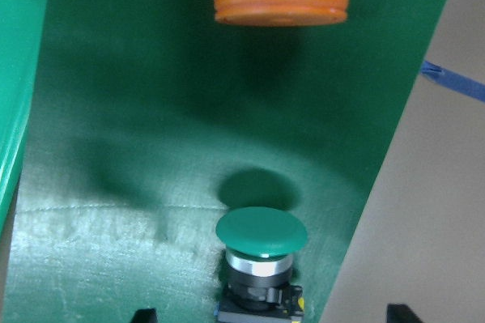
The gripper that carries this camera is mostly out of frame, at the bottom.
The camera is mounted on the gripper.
[INFO] left/right shift for the green button: 0.4 centimetres to the left
[INFO] the green button vertical alignment error from the tool axis, hand camera: 3.6 centimetres up
[INFO] the green button z distance from camera: 15.6 centimetres
